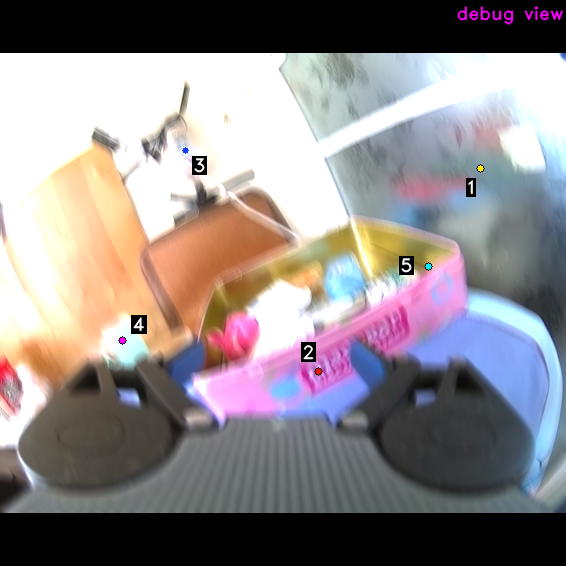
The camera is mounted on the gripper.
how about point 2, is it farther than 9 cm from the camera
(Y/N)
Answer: Y
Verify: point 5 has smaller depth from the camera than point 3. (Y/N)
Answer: Y
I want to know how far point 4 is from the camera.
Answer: ~48.6 cm
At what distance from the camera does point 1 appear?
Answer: ~25.4 cm
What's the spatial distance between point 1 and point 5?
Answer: ~16.4 cm
